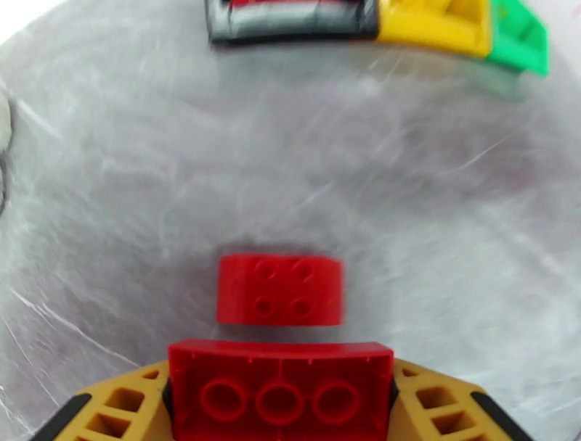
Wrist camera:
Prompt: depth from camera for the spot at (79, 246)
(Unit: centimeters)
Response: Approximately 15.3 cm

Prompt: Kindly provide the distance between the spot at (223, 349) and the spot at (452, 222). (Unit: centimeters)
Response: Approximately 15.8 cm

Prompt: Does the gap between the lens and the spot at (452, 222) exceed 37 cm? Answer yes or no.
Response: No

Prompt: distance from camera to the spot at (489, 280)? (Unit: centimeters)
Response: Approximately 16.0 cm

